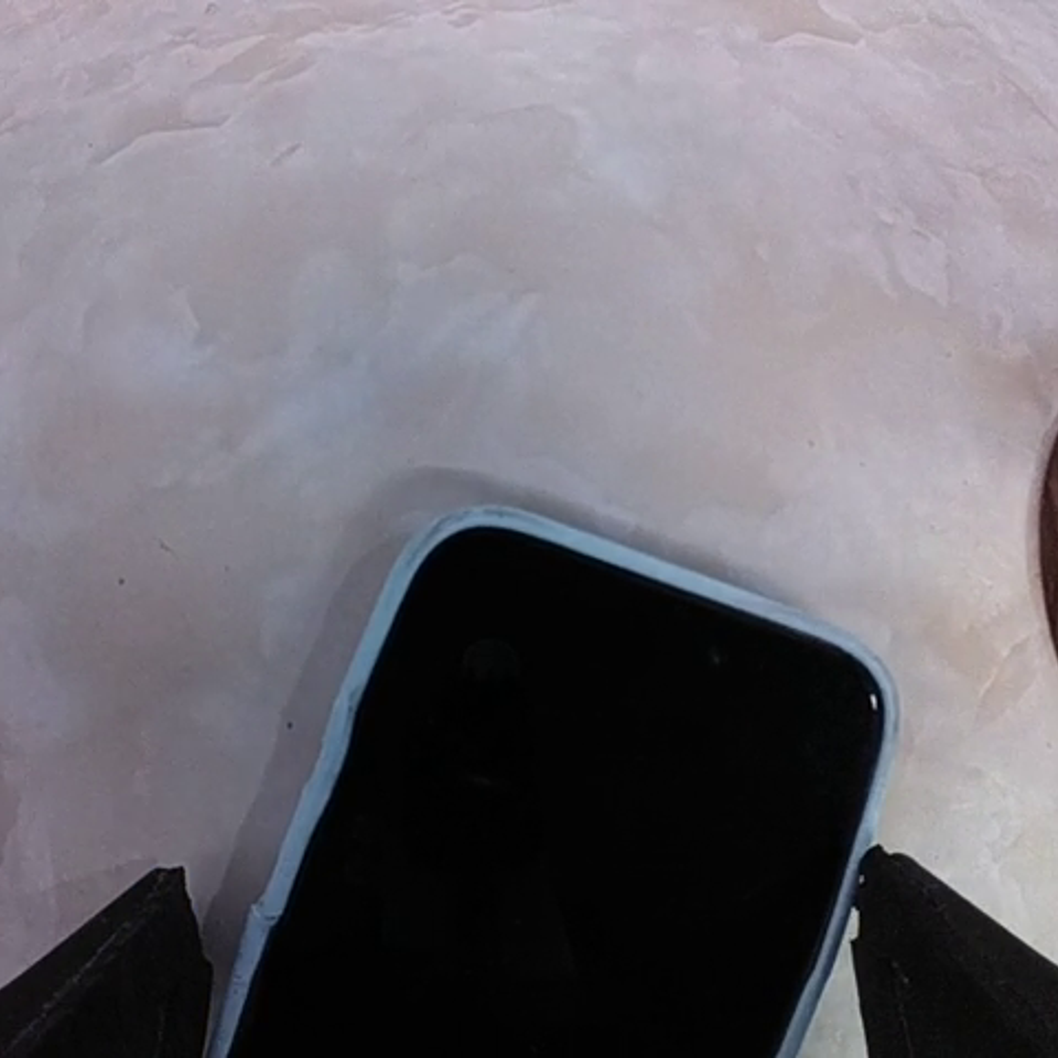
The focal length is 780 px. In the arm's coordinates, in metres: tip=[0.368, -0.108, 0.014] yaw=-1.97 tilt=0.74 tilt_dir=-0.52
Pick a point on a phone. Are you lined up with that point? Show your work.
Phone: pixel (587, 843)
Where the gripper would land if lowered straight down: (528, 914)
Error right in the picture ≈ 0.008 m
Error up in the picture ≈ 0.010 m
Picture right, in the arm's axes = (cos(yaw), sin(yaw)) = (cos(-1.97), sin(-1.97)) = (-0.389, -0.921)
Picture up, in the arm's axes = (-sin(yaw), cos(yaw)) = (0.921, -0.389)
Move = error right · picture right + error up · picture up = 0.008 · (-0.389, -0.921) + 0.010 · (0.921, -0.389) = (0.006, -0.011) m
Target = tip + move = (0.368, -0.108) + (0.006, -0.011) = (0.374, -0.119) m
Distance to move = √(0.006² + (-0.011)²) = 0.013 m
Lined up (within 0.02 m)? 0.013 < 0.02, so yes
